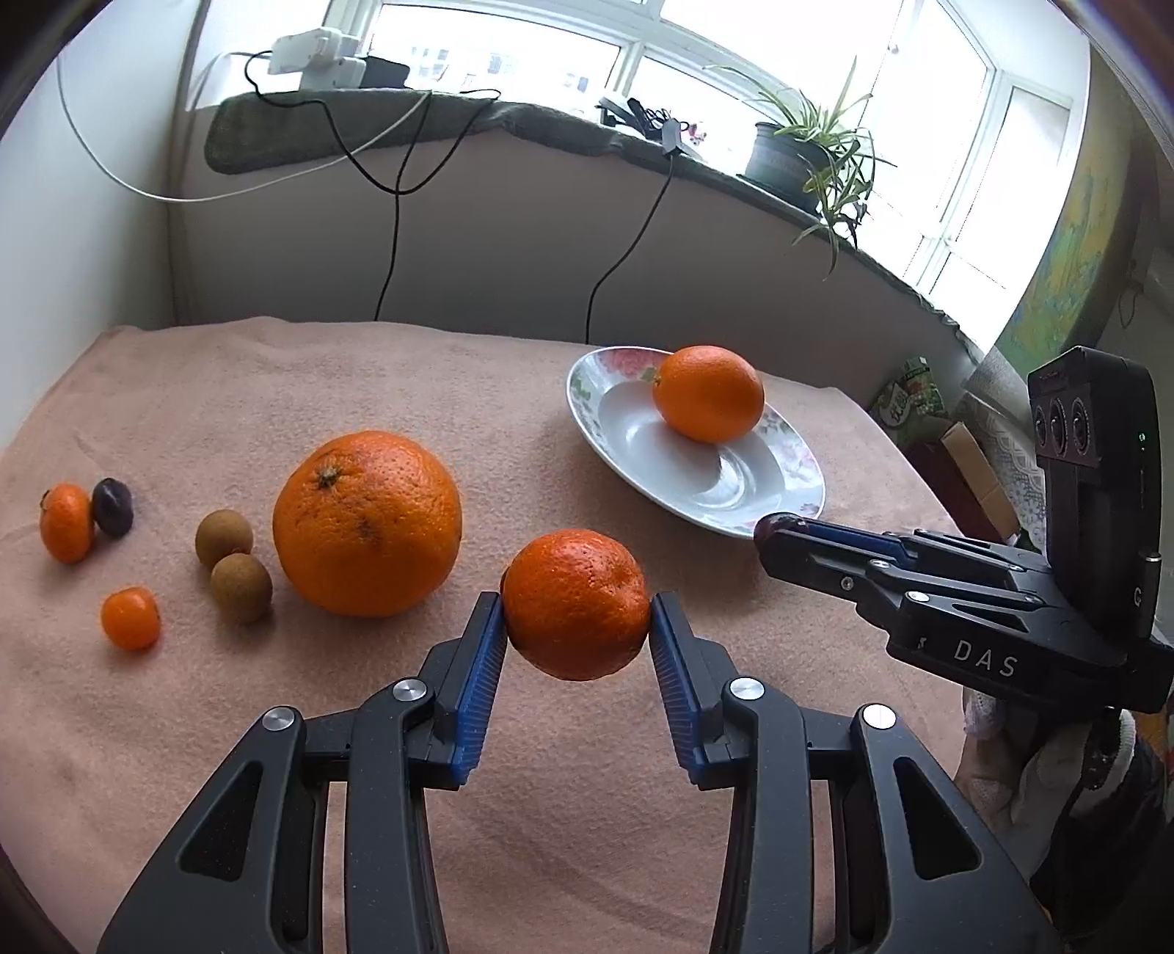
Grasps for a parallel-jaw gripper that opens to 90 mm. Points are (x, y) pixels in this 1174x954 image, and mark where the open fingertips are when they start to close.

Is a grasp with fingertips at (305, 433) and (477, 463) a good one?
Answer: No

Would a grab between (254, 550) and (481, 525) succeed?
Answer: Yes

